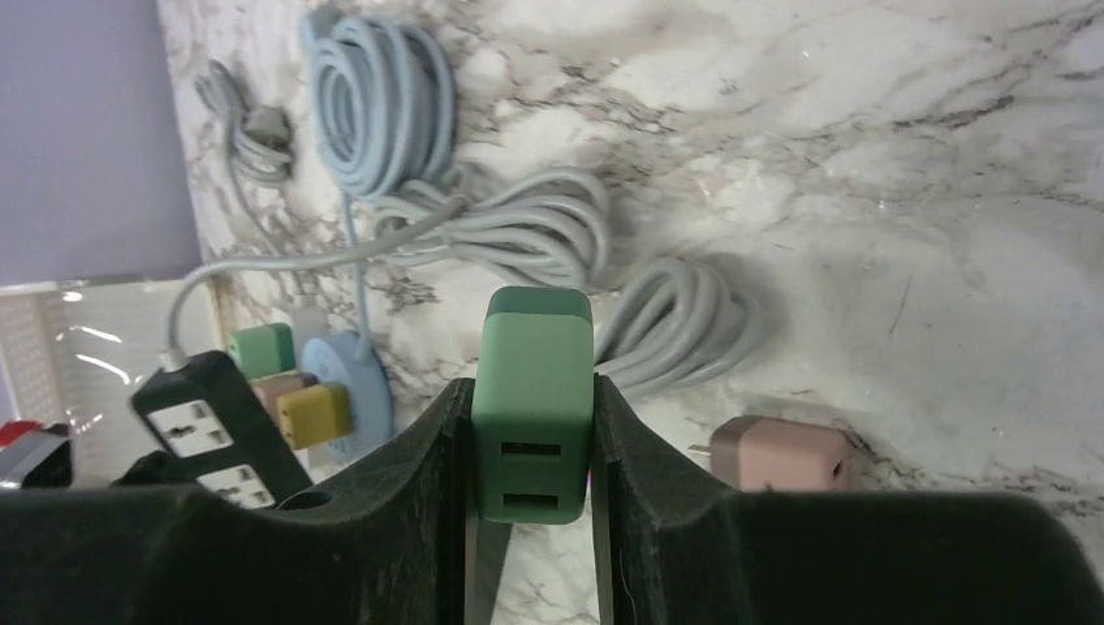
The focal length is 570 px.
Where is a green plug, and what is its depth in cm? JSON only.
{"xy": [534, 376], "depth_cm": 12.0}
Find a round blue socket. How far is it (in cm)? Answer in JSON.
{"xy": [331, 363], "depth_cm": 45.5}
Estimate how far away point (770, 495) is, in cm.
3.4
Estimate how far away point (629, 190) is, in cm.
25.9
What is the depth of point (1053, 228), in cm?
16.1
